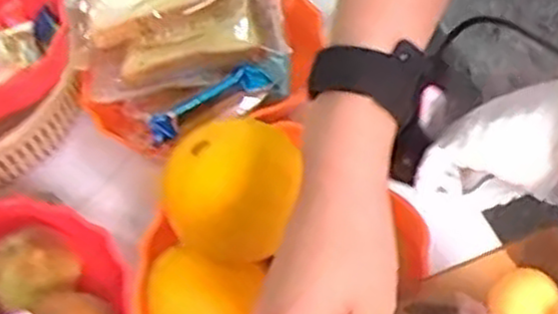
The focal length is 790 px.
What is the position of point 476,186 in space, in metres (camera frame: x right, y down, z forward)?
(0.106, 0.015, 0.412)

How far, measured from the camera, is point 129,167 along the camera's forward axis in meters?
0.69

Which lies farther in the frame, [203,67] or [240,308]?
[203,67]

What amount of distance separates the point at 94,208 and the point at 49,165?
0.06 m

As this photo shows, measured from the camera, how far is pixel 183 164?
0.50m

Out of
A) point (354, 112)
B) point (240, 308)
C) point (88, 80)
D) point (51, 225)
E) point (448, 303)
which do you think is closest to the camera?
point (354, 112)

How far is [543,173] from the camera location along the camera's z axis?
38.1 cm

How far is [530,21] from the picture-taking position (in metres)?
1.39

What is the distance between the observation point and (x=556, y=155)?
14.88 inches

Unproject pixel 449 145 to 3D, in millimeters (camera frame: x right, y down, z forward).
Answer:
(86, -6, 389)

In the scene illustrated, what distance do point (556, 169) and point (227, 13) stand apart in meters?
0.37

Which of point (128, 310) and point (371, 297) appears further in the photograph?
point (128, 310)

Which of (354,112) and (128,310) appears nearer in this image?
(354,112)

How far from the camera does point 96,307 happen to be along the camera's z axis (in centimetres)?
56.1

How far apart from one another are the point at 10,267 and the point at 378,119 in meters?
0.33

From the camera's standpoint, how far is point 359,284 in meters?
0.37

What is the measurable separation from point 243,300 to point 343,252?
0.620 ft

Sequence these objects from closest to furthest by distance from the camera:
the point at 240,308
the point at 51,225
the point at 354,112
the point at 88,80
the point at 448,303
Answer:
the point at 354,112 → the point at 448,303 → the point at 240,308 → the point at 51,225 → the point at 88,80

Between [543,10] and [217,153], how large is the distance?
106.4 centimetres

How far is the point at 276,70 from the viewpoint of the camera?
0.67 meters

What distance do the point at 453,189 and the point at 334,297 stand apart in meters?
0.10

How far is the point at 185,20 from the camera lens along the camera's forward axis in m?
0.67

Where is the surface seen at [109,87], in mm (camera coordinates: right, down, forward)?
(-139, -58, 671)
